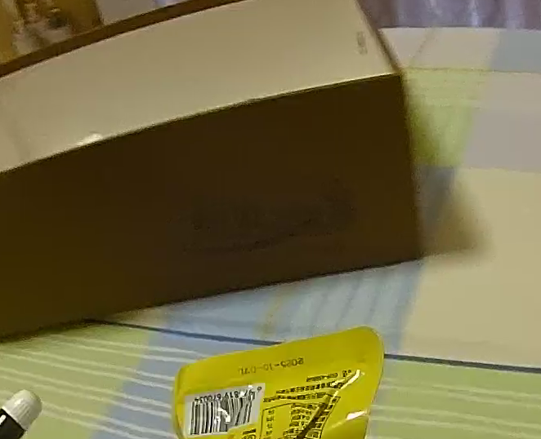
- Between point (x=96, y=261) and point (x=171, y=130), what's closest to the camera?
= point (x=171, y=130)
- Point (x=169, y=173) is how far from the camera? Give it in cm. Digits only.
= 31.5
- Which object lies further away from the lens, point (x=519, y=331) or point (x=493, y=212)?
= point (x=493, y=212)
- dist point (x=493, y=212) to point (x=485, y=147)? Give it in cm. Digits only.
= 8.0
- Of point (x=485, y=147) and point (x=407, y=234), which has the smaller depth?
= point (x=407, y=234)
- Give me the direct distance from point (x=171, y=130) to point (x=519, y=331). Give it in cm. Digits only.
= 20.2
